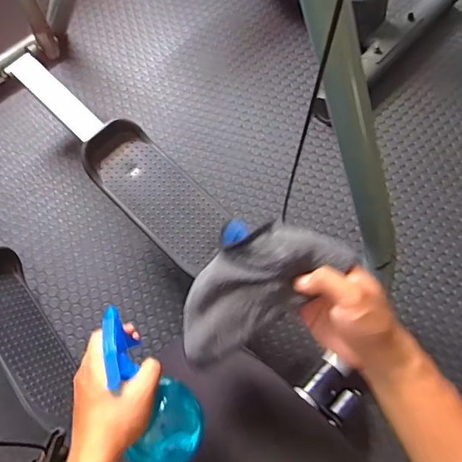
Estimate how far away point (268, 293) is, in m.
0.424
